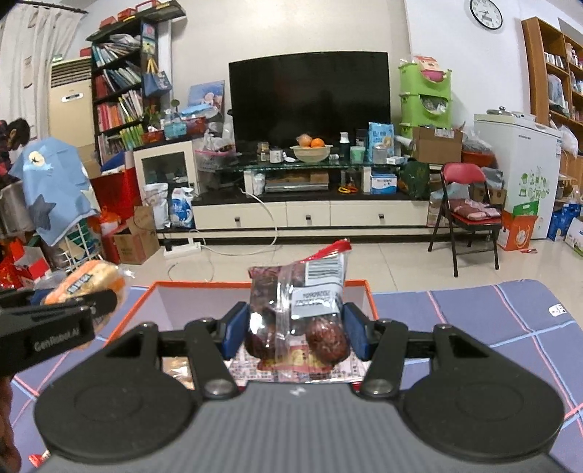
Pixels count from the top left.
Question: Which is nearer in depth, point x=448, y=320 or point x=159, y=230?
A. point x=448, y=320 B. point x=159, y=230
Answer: A

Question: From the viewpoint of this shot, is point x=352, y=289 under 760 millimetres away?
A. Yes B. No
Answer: A

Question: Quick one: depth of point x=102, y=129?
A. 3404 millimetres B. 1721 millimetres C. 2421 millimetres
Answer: B

